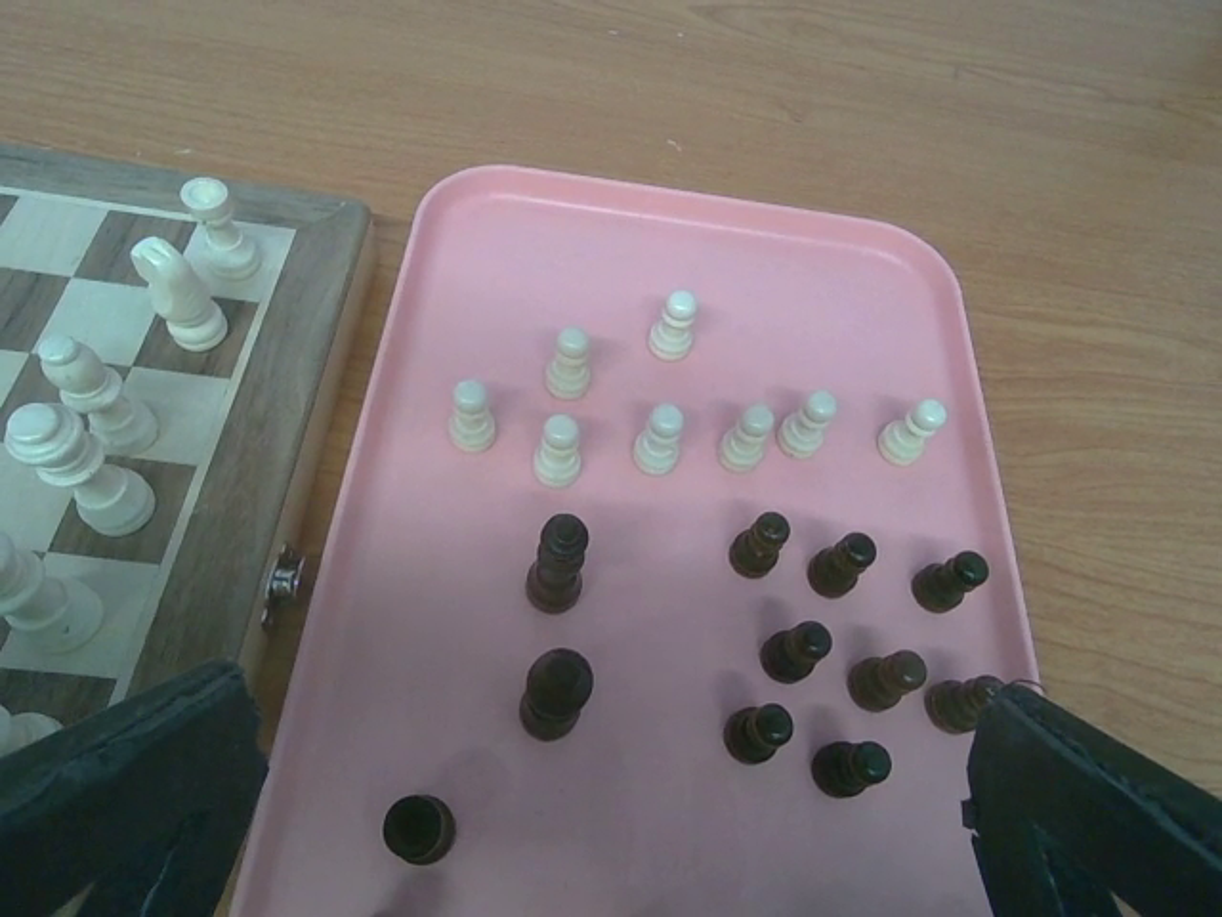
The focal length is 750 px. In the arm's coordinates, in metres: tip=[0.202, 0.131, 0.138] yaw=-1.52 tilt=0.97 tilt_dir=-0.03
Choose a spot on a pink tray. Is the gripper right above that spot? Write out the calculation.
Pink tray: at (631, 816)
Where the gripper would land: (568, 803)
Error right in the picture ~ 0.017 m
Error up in the picture ~ -0.003 m
Picture right, in the arm's axes = (cos(yaw), sin(yaw)) = (cos(-1.52), sin(-1.52)) = (0.051, -0.999)
Picture up, in the arm's axes = (-sin(yaw), cos(yaw)) = (0.999, 0.051)
Move = error right * picture right + error up * picture up = 0.017 * (0.051, -0.999) + (-0.003) * (0.999, 0.051) = (-0.002, -0.017) m
New position = tip + move = (0.202, 0.131) + (-0.002, -0.017) = (0.200, 0.114) m
Length of the move = sqrt((-0.002)**2 + (-0.017)**2) = 0.017 m
Lined up (within 0.02 m)? 0.017 < 0.02, so yes
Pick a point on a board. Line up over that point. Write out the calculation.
Board: at (243, 409)
Where the gripper would land: (568, 803)
Error right in the picture ~ -0.106 m
Error up in the picture ~ 0.106 m
Picture right, in the arm's axes = (cos(yaw), sin(yaw)) = (cos(-1.52), sin(-1.52)) = (0.051, -0.999)
Picture up, in the arm's axes = (-sin(yaw), cos(yaw)) = (0.999, 0.051)
Move = error right * picture right + error up * picture up = -0.106 * (0.051, -0.999) + 0.106 * (0.999, 0.051) = (0.100, 0.111) m
New position = tip + move = (0.202, 0.131) + (0.100, 0.111) = (0.302, 0.242) m
Length of the move = sqrt(0.100**2 + 0.111**2) = 0.149 m
Lined up to begin with (within 0.02 m)? 0.149 >= 0.02, so no
